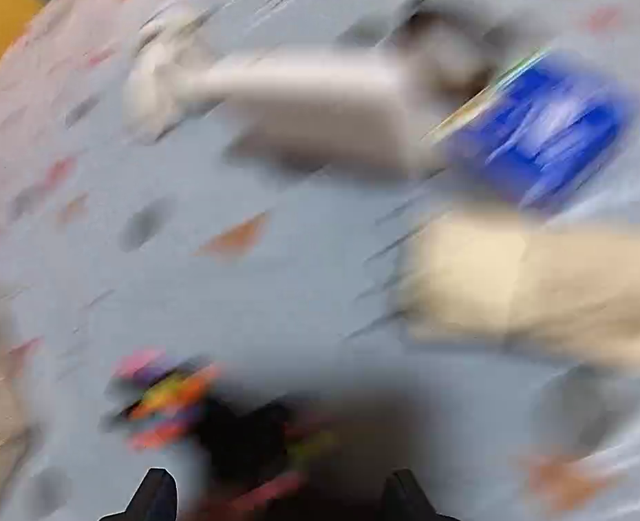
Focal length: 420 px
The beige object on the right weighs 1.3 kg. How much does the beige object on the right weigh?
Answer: The beige object on the right weighs 1.3 kg.
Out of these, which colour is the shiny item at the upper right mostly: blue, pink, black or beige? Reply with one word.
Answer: Blue
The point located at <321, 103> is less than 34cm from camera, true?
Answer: Yes.
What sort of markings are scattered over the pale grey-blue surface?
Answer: Orange, red and grey spots
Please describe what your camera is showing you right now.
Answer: The view is badly blurred, looking at a pale grey-blue surface with orange, red and grey spots. A whitish object and a shiny blue item are toward the top, a beige object is on the right, and a dark item with a multicoloured bunch is near the bottom. The black tips of my gripper show at the bottom edge.
